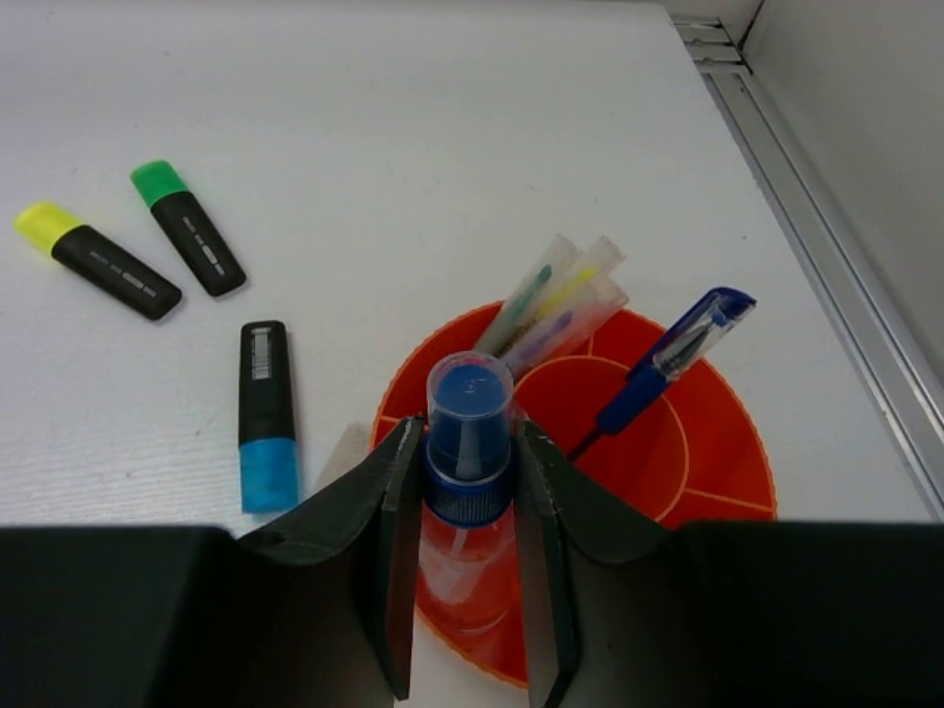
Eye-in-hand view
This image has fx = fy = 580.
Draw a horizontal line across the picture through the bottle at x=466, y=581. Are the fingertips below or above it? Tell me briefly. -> The fingertips appear above the bottle at x=466, y=581 in the picture.
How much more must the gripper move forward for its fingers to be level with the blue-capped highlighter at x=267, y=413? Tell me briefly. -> 8.2 cm more.
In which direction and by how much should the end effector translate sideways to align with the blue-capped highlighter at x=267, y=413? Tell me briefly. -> 9.9 cm left.
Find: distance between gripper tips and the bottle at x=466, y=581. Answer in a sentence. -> The bottle at x=466, y=581 is 3.9 cm away.
